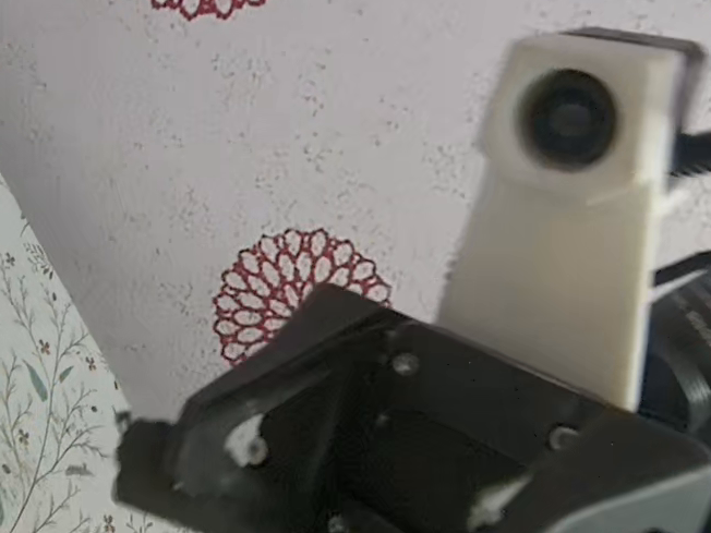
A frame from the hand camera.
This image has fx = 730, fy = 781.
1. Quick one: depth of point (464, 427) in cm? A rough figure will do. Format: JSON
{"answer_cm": 20}
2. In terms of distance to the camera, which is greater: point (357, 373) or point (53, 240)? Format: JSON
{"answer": "point (53, 240)"}
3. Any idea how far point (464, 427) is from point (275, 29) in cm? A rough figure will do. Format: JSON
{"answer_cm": 51}
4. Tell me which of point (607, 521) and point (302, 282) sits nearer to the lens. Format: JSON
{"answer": "point (607, 521)"}
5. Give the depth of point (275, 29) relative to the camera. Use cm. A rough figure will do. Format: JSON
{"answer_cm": 64}
